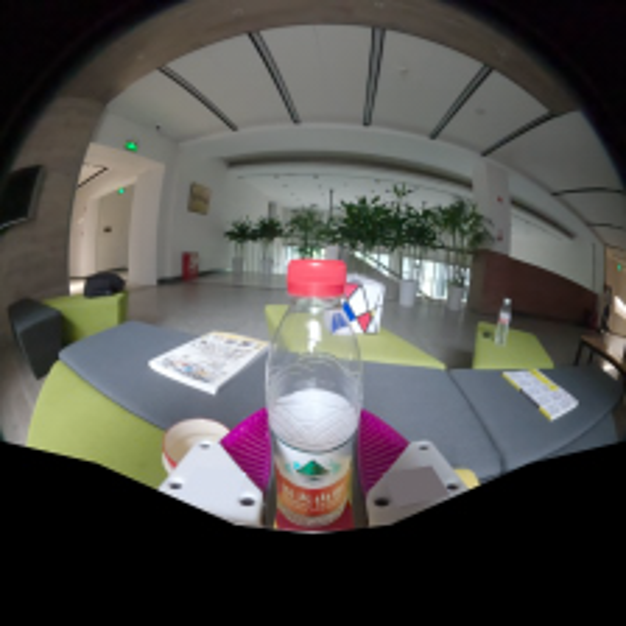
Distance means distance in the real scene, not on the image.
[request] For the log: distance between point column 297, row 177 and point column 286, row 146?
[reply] approximately 8.2 ft
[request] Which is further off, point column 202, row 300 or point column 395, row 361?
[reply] point column 202, row 300
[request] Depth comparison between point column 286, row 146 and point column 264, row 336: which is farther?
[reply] point column 286, row 146
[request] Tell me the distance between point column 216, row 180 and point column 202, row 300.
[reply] approximately 12.1 ft
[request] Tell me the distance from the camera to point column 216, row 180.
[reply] approximately 16.5 ft
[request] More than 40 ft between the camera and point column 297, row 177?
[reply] no
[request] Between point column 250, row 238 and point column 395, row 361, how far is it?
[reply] approximately 19.5 ft
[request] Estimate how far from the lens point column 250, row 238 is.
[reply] approximately 19.7 ft
